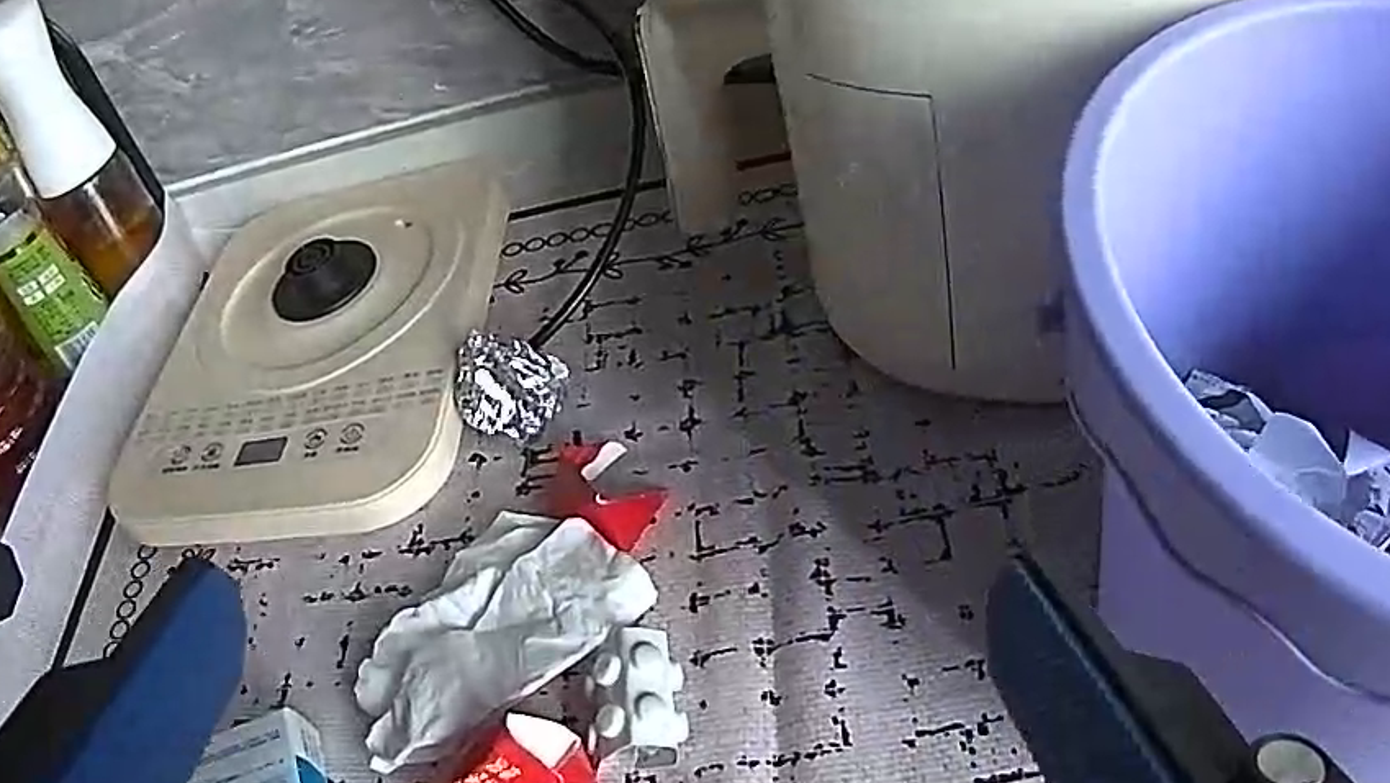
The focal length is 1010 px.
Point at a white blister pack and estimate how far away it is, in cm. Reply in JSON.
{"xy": [637, 690], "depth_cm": 28.2}
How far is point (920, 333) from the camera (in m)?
0.331
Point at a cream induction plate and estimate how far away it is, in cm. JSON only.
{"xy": [315, 371], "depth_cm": 43.5}
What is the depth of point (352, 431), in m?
0.395
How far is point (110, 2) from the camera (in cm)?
49.4
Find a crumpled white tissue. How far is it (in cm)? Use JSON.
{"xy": [503, 608], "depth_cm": 32.8}
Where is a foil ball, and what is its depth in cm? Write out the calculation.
Location: (506, 387)
Opposite edges: (456, 378), (563, 401)
Span in pixels = sqrt((563 - 456)^2 + (401 - 378)^2) = 109 px
True span: about 4.2 cm
Depth = focal length * true span / span in pixels = 1010 * 4.2 / 109 = 38.9 cm
